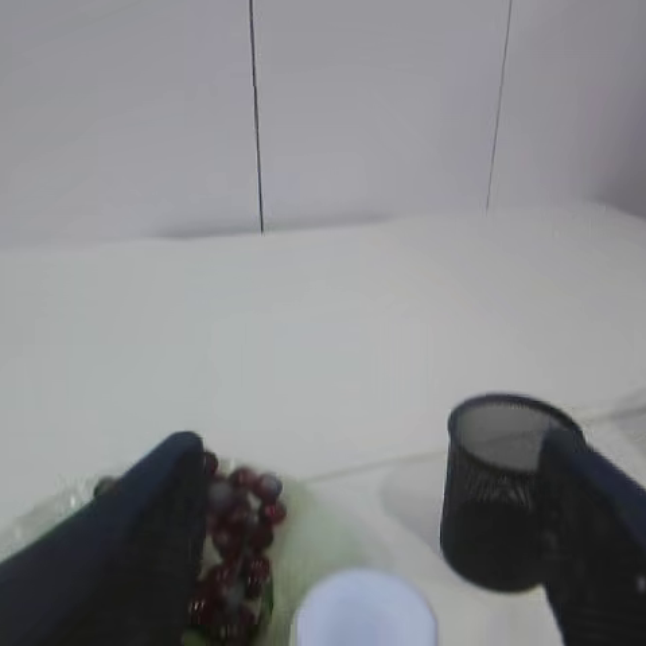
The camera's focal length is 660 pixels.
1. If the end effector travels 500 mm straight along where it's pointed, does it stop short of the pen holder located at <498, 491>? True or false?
false
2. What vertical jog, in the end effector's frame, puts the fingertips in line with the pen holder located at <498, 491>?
down by 177 mm
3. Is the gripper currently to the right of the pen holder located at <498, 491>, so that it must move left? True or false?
false
